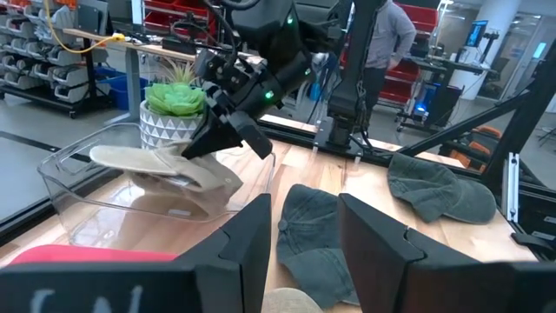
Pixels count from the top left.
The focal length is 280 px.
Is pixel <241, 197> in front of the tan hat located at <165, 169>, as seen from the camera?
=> No.
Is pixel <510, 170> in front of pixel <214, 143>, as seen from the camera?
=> No.
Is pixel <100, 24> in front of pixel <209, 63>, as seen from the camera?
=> No.
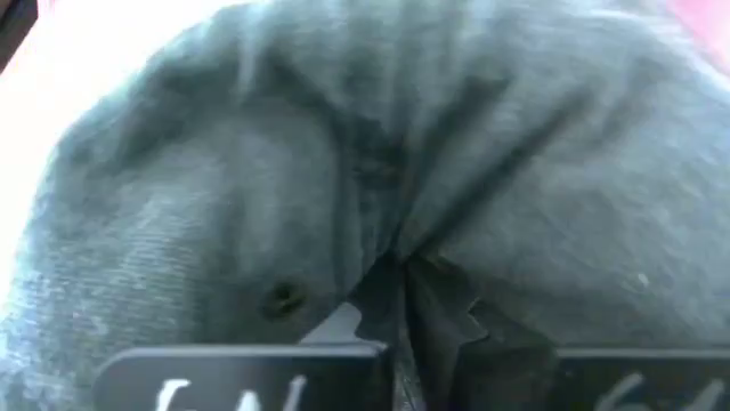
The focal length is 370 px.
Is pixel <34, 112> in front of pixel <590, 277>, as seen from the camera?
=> No.
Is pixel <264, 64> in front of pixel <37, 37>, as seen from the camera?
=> Yes.
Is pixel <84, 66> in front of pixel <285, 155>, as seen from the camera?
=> No.
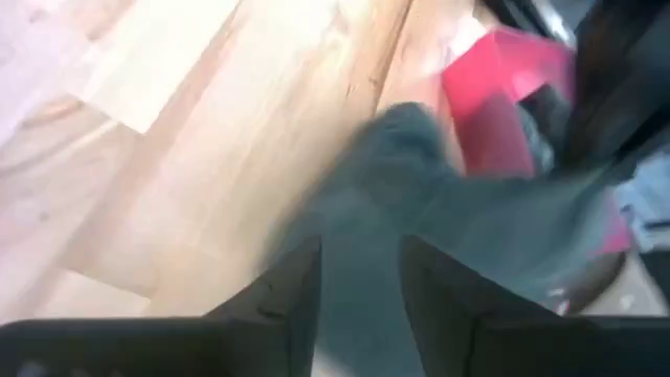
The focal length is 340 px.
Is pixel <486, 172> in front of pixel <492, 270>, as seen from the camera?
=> No.
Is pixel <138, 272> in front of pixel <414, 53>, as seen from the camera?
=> Yes.
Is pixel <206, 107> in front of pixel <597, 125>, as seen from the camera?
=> No.
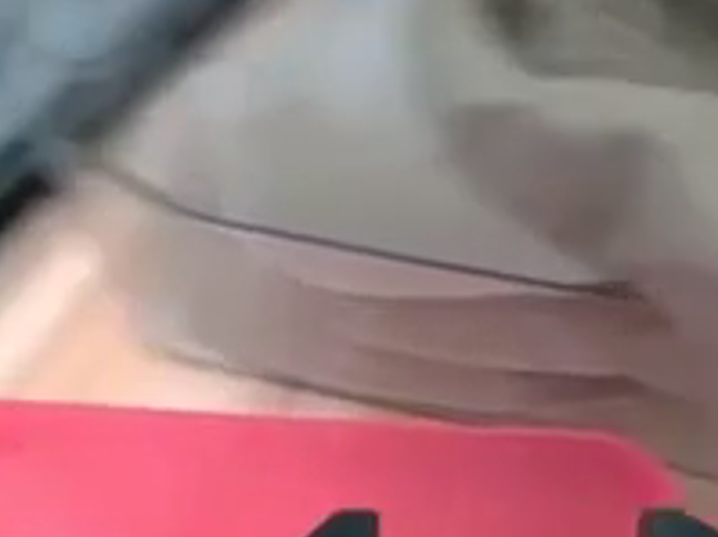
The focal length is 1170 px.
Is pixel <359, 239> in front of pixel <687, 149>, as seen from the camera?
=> No.
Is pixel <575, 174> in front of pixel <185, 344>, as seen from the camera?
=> Yes.
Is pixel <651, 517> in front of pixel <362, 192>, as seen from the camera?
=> Yes.
